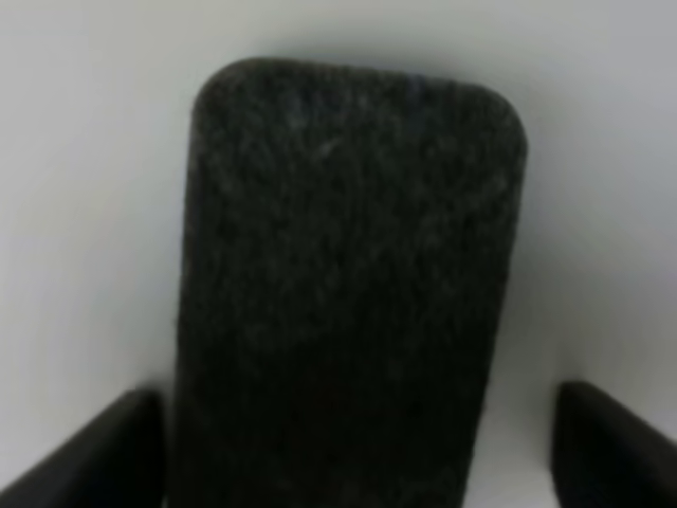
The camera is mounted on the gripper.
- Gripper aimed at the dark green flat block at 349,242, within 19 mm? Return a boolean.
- False
